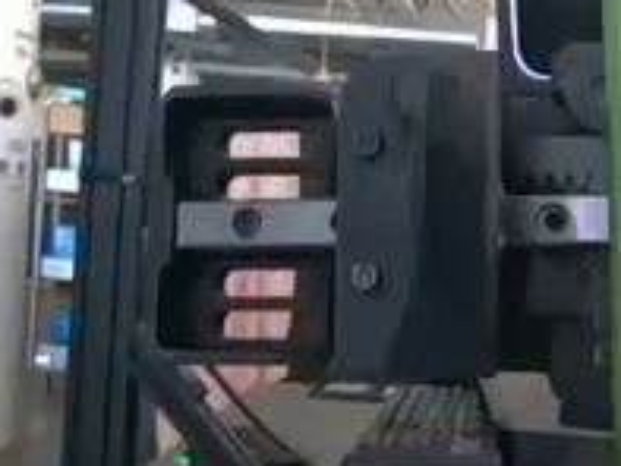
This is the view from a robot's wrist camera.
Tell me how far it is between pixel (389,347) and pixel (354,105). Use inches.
about 1.7 inches
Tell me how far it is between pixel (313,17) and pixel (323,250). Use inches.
about 198.2 inches
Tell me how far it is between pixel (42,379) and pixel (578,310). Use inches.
about 194.4 inches
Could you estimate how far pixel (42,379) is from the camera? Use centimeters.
about 492.6 centimeters
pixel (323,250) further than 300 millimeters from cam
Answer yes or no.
no
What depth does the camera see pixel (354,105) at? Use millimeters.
about 190 millimeters
